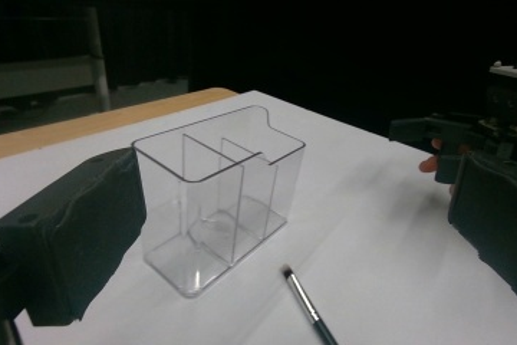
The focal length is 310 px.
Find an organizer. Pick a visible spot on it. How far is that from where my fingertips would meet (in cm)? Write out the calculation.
Where the fingertips would meet: pixel (302, 178), depth ~ 11.2 cm
Organizer: pixel (217, 194), depth ~ 19.1 cm
Forward = object depth - fingertip depth = 19.1 - 11.2 = 7.9 cm
Right of the fingertips ~ -4.5 cm
Down from the fingertips ~ 1.2 cm
Distance = sqrt(forward**2 + right**2 + down**2) = sqrt(7.9**2 + (-4.5)**2 + 1.2**2) = 9.2 cm
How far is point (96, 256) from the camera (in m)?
0.062
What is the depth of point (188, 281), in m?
0.216
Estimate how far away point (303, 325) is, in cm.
21.9
